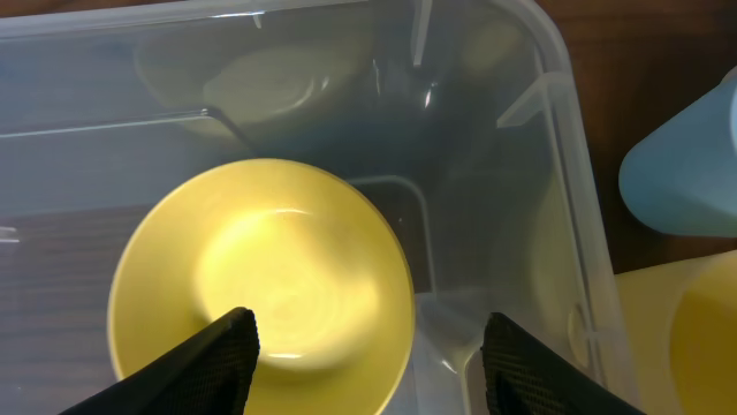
[request] How far forward, along the gripper's axis, is the blue cup @ [679, 167] from the tips of the jaws? Answer in a sentence.
[reply] Depth-wise, along the approach, the blue cup @ [679, 167] lies in front of the fingers by 0.085 m.
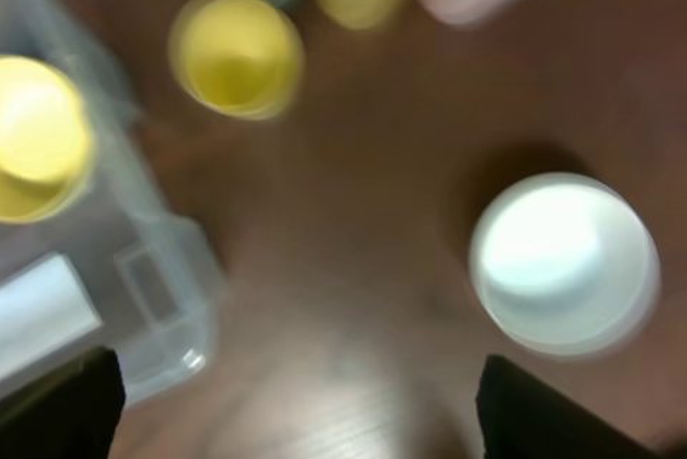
[request] How far forward, along the gripper's axis, is the white bowl @ [564, 256] from the tips of the jaws? Answer in a sentence.
[reply] Depth-wise, along the approach, the white bowl @ [564, 256] lies in front of the fingers by 0.249 m.
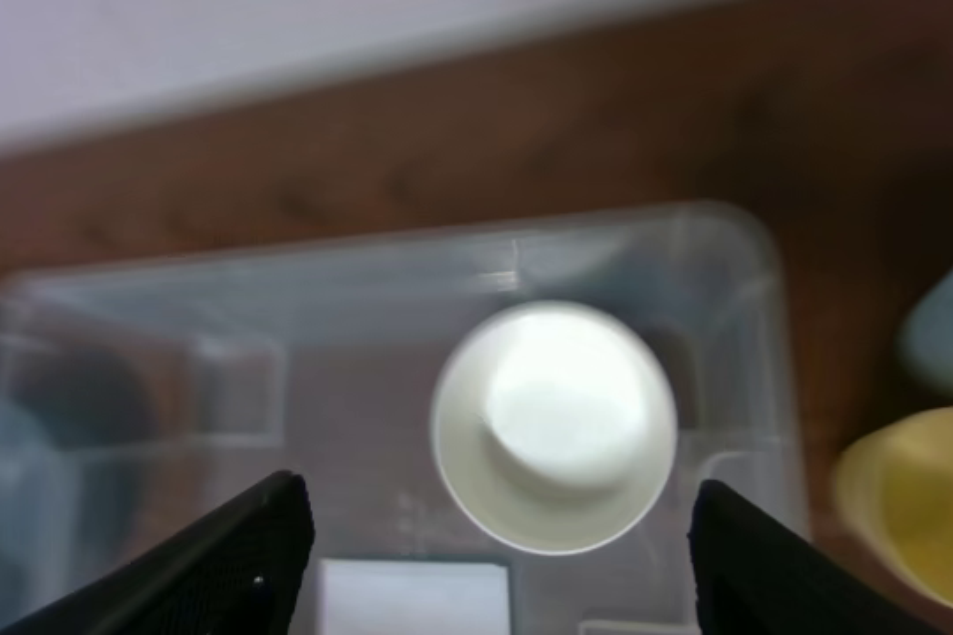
[request] How far forward, along the gripper's axis, is the container @ [205, 371] from the tips of the jaws? Answer in a sentence.
[reply] Depth-wise, along the approach, the container @ [205, 371] lies in front of the fingers by 0.311 m.
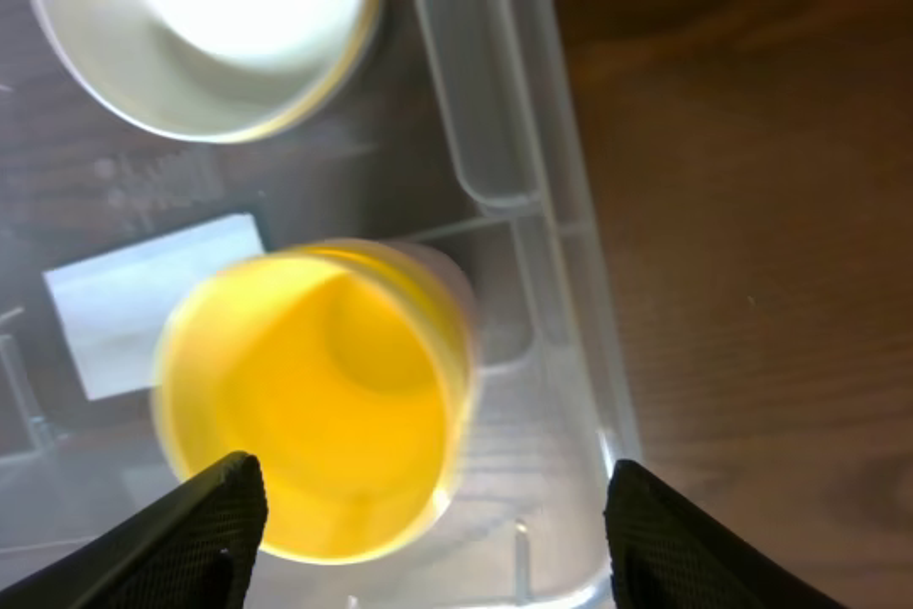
[request] How far forward, along the gripper's axis, is the container @ [36, 185] from the tips of the jaws? Answer in a sentence.
[reply] Depth-wise, along the approach, the container @ [36, 185] lies in front of the fingers by 0.195 m.
